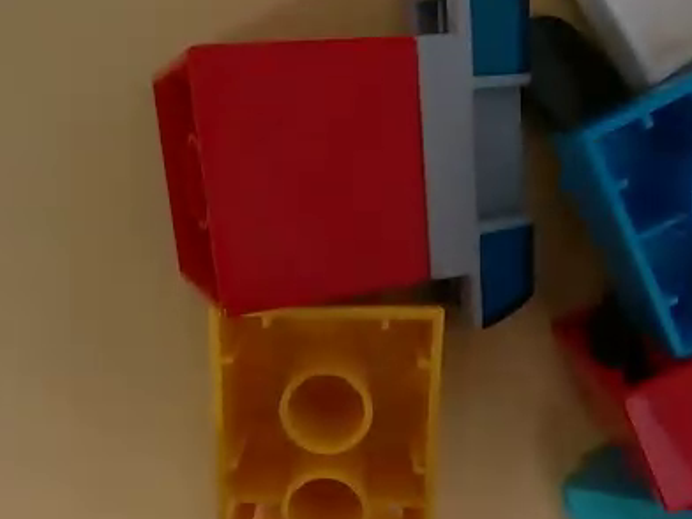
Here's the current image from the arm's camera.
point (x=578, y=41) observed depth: 108mm
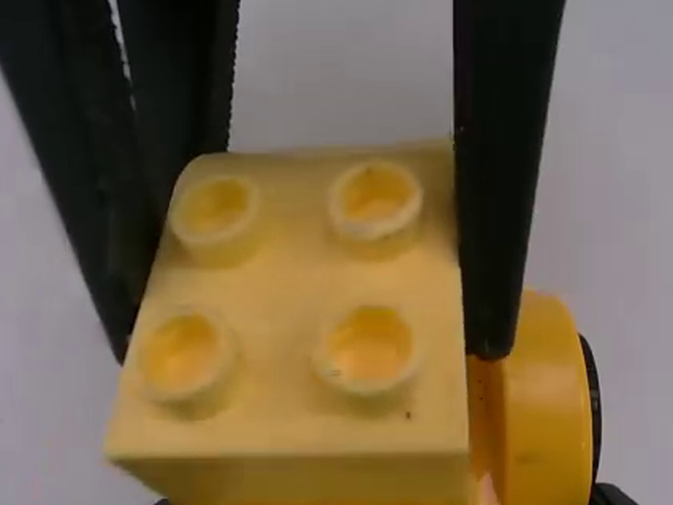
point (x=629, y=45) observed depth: 176mm
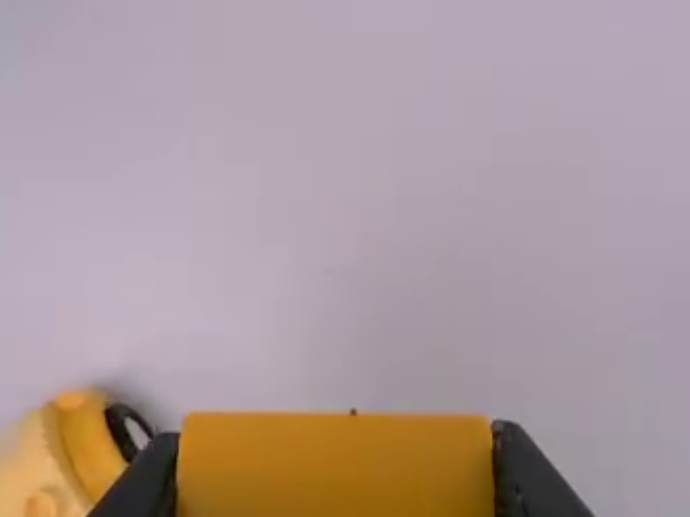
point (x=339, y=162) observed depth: 249mm
